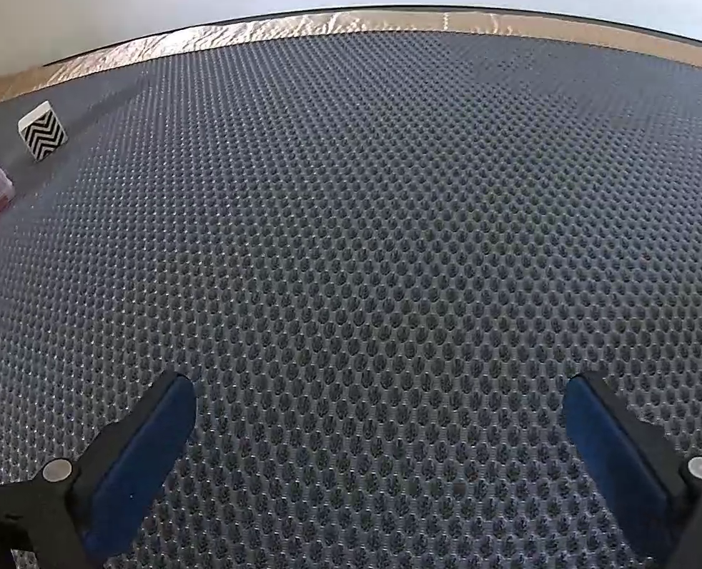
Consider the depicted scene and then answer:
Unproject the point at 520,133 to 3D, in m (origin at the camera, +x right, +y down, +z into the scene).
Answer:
(0.083, -0.074, 0.195)

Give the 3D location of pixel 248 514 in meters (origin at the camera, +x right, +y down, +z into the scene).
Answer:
(-0.031, 0.068, 0.115)

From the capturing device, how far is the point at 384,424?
126mm

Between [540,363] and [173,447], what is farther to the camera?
[540,363]

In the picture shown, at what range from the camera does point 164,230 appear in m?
0.186

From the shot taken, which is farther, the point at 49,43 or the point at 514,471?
the point at 49,43

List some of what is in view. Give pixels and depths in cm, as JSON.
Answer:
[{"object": "grey honeycomb mat", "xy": [418, 227], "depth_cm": 16.7}]

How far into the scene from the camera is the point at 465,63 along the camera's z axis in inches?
9.62

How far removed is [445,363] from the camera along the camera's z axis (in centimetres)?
13.4

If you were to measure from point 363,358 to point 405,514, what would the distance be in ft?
0.170

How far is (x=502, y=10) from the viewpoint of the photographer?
12.25 inches

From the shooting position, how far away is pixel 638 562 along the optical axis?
0.284 feet

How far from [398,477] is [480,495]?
2.4 cm

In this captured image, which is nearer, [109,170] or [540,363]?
[540,363]

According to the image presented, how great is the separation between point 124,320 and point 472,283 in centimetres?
13.4

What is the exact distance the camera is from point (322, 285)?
0.516 ft

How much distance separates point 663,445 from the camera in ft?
0.222

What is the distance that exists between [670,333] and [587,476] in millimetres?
62
